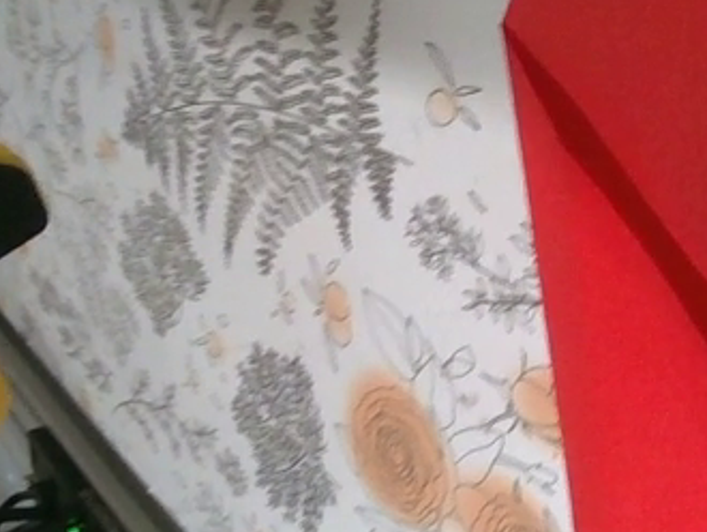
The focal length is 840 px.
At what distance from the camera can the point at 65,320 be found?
0.429 meters

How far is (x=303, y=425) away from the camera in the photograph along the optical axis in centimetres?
25.2

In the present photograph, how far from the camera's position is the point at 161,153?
0.296m

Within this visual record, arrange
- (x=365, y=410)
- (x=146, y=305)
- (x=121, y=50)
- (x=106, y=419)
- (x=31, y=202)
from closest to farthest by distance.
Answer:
(x=31, y=202) → (x=365, y=410) → (x=121, y=50) → (x=146, y=305) → (x=106, y=419)

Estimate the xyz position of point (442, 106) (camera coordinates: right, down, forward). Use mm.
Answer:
(19, -34, 179)

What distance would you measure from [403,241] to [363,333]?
3.2 cm

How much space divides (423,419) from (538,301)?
52 millimetres

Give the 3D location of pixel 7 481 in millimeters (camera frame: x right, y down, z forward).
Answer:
(-244, 152, 586)

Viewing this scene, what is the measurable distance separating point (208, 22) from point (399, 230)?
0.323 feet

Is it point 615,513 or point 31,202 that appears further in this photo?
point 31,202

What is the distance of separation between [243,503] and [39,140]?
8.20 inches

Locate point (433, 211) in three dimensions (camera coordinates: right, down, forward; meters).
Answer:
(0.018, -0.012, 0.187)

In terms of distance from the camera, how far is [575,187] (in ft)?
0.472

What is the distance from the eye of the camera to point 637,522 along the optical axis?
0.462 feet

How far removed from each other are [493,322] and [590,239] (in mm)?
41

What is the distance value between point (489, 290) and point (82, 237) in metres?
0.255

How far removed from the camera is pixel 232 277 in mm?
270

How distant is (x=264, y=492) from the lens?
0.931ft

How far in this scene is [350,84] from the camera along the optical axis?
0.664ft

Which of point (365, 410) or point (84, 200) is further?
point (84, 200)

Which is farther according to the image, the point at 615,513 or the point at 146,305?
the point at 146,305

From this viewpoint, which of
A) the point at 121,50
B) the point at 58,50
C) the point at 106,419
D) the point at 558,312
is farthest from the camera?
the point at 106,419

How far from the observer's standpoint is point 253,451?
0.284 metres
